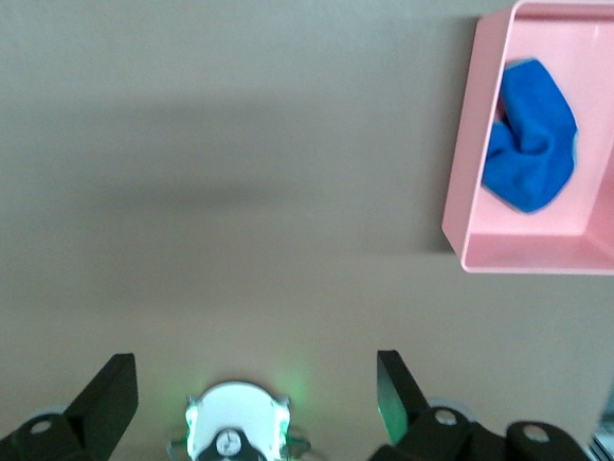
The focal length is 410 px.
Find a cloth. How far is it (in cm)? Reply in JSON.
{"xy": [533, 137], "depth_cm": 51.0}
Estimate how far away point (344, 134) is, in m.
0.568
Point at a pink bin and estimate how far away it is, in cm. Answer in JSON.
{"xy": [462, 163], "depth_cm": 54.6}
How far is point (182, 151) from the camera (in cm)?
57.5
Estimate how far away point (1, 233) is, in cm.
62.1
